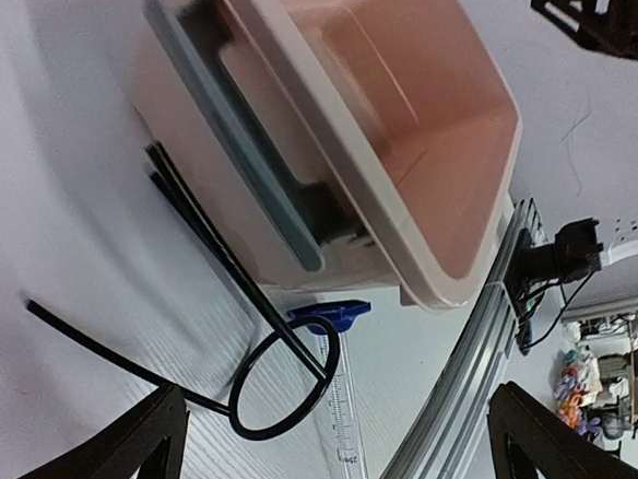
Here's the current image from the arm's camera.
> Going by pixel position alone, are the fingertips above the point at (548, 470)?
Yes.
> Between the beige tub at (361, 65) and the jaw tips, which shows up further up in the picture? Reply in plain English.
In the picture, the beige tub at (361, 65) appears further up.
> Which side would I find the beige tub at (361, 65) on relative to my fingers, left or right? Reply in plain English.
Right, as far as I can tell.
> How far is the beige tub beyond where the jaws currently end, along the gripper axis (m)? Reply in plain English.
The beige tub is 0.361m ahead.
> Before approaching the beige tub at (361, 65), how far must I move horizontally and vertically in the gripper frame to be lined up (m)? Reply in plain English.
Shift 0.024m right and 0.074m up.
